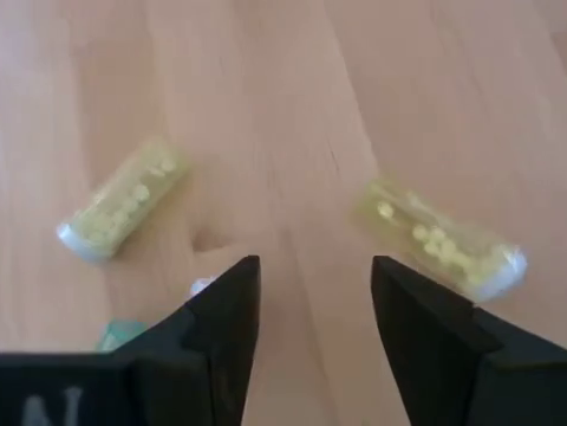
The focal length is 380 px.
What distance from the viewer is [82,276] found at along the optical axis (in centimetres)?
19.5

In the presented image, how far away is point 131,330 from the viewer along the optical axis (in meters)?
0.179

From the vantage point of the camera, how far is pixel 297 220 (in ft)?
0.597

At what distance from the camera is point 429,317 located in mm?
75

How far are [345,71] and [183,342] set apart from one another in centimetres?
16.5

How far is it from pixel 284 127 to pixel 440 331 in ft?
0.457

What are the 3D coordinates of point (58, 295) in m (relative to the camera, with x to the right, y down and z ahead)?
(-0.115, 0.042, 0.195)

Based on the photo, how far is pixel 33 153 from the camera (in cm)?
21.3

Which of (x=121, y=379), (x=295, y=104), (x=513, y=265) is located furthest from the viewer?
(x=295, y=104)

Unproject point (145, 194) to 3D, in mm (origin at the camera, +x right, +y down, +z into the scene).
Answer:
(-68, -9, 191)

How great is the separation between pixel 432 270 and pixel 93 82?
20.4 cm

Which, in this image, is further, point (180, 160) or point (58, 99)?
point (58, 99)

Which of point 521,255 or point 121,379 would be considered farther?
point 521,255

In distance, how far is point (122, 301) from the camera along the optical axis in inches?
7.45

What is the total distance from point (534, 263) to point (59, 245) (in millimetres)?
227

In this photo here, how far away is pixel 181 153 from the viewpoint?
7.80 inches

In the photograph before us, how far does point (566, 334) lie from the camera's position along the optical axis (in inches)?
6.11

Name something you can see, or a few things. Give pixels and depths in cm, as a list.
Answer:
- yellow vial (438, 246): 16.9 cm
